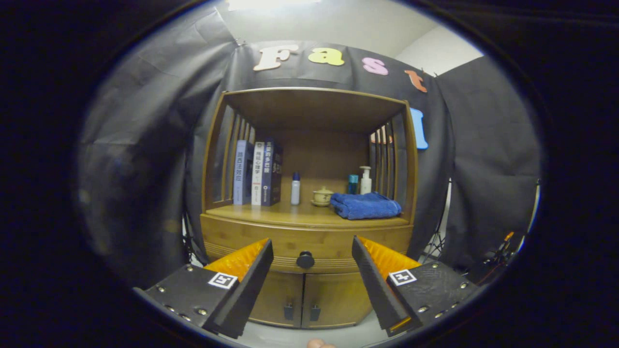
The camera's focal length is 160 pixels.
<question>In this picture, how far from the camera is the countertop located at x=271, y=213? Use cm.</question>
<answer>around 42.0 centimetres</answer>
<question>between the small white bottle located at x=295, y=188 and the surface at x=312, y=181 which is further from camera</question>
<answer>the surface at x=312, y=181</answer>
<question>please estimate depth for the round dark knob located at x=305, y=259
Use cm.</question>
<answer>around 29.8 centimetres</answer>
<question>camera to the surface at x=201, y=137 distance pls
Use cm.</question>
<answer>around 61.7 centimetres</answer>
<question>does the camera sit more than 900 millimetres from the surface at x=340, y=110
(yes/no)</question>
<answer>no</answer>
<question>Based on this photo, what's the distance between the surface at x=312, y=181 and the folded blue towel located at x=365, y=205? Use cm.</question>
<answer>around 35.2 centimetres</answer>
